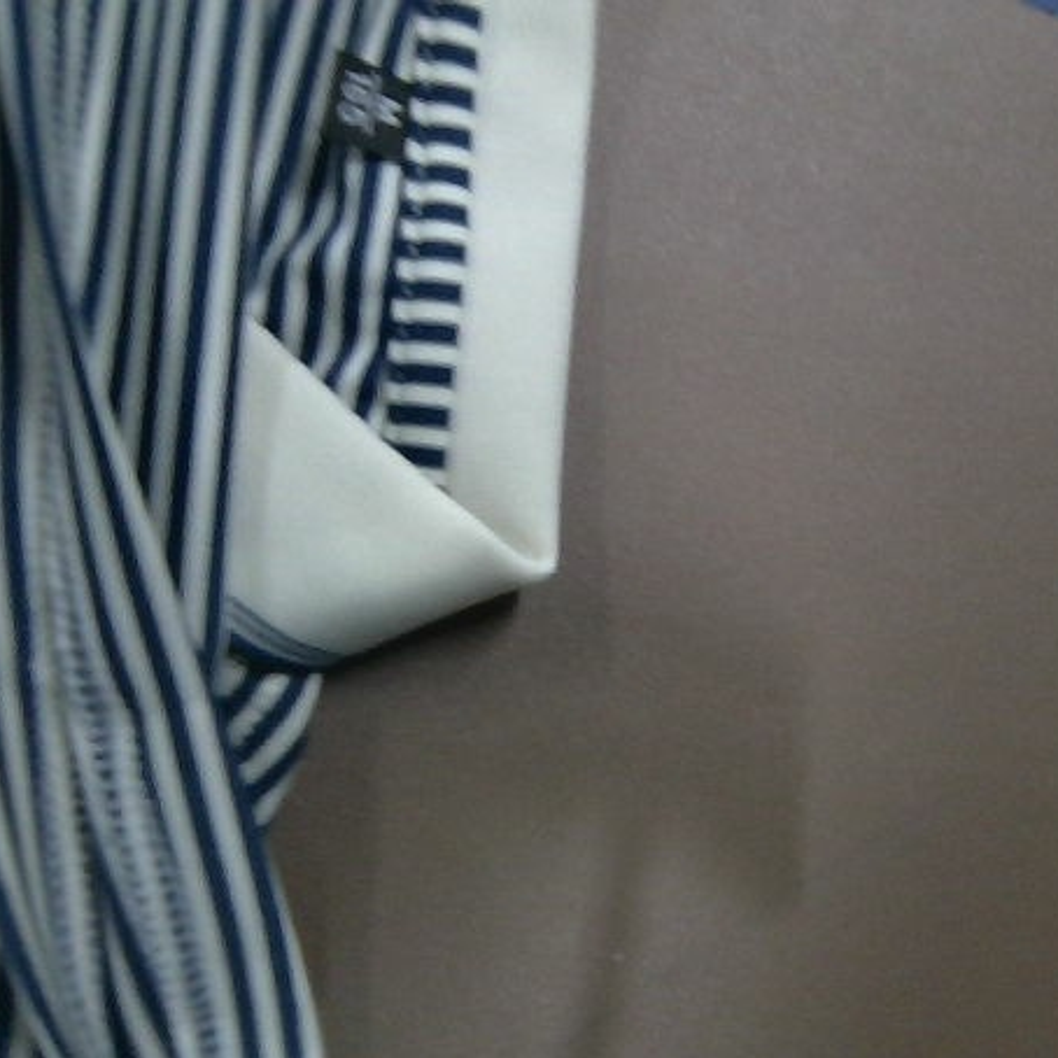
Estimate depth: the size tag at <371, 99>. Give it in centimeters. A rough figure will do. About 17cm.
